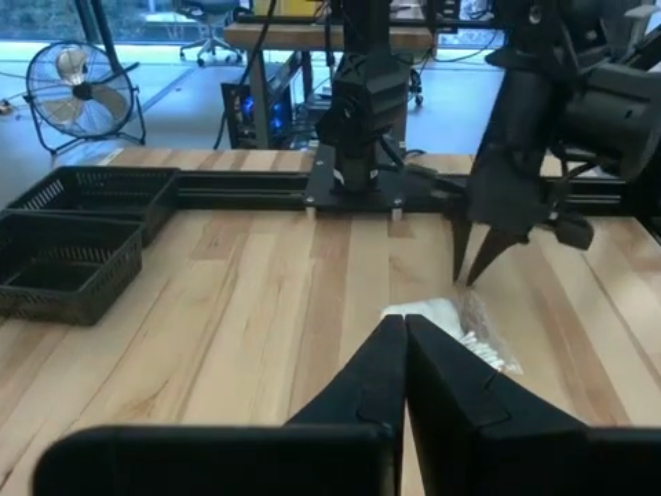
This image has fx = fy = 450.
How far back from the lens is pixel <371, 123>?
[A] 24.9cm
[B] 48.8cm
[B] 48.8cm
How far from the camera would you say pixel <79, 66> is?
[A] 137.2cm
[B] 94.1cm
[C] 291.8cm
[D] 200.1cm
[C] 291.8cm
What's the camera depth reading for pixel <515, 142>?
[A] 35.6cm
[B] 71.0cm
[A] 35.6cm
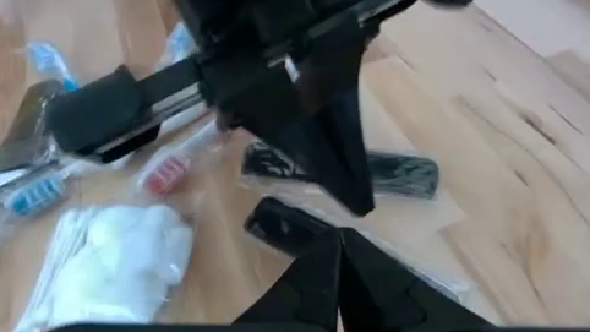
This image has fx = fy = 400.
How far back from the lens is pixel <553, 3>?
[A] 56.8cm
[B] 20.4cm
[C] 94.7cm
[D] 34.0cm
[D] 34.0cm
How far from the camera would you say pixel <487, 179> is?
[A] 49.4cm
[B] 24.2cm
[B] 24.2cm
What's the camera depth reading for pixel <432, 173>?
[A] 24.8cm
[B] 11.4cm
[A] 24.8cm
